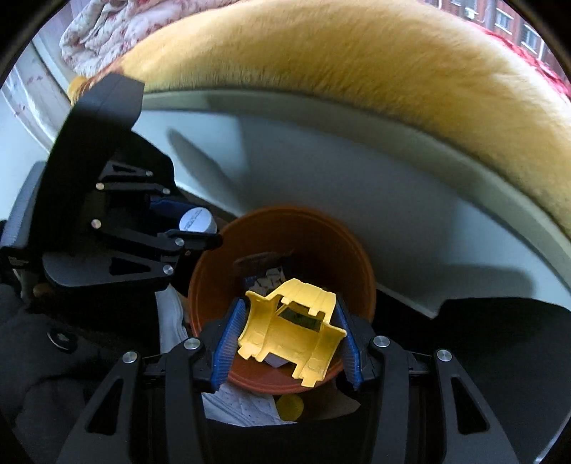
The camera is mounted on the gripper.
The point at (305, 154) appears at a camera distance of 0.18 metres.
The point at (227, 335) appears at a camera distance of 0.09 metres.
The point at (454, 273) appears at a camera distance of 0.20 metres.
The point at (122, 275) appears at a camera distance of 0.09 metres.
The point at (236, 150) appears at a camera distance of 0.24 metres.
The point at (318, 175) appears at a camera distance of 0.21 metres.
